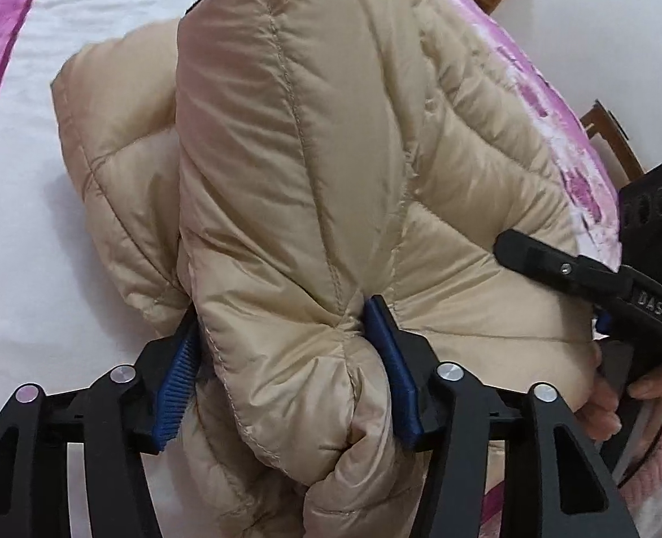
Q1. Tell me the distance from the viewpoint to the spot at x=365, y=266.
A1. around 0.106 meters

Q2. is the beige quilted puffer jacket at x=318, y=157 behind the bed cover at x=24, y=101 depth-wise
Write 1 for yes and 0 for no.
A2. 0

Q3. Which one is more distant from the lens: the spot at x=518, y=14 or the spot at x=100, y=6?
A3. the spot at x=518, y=14

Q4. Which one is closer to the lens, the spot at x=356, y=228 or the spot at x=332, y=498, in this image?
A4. the spot at x=332, y=498

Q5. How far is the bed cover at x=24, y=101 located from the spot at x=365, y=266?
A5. around 0.247 meters

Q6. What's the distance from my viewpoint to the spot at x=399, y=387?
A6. around 0.083 meters

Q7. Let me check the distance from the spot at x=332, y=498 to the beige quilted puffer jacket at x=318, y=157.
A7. around 0.090 meters

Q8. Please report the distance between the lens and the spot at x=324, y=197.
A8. around 0.093 meters

